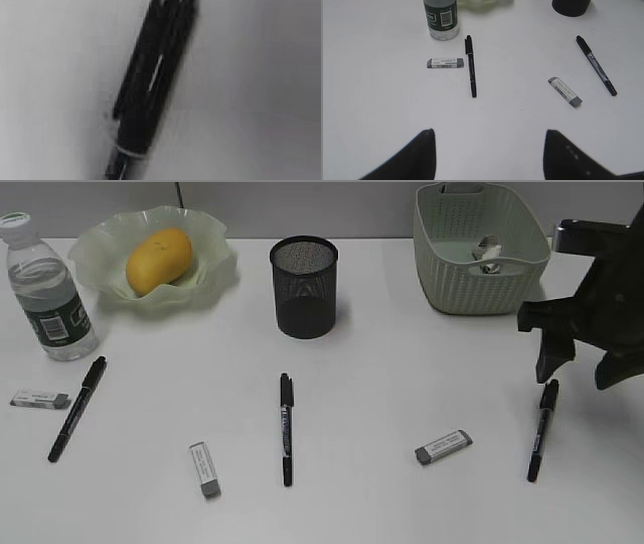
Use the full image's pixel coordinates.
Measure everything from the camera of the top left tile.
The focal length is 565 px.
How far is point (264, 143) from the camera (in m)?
0.18
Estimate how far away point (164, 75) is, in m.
0.16
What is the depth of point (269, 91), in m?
0.17
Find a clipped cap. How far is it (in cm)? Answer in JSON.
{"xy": [150, 96], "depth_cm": 16.4}
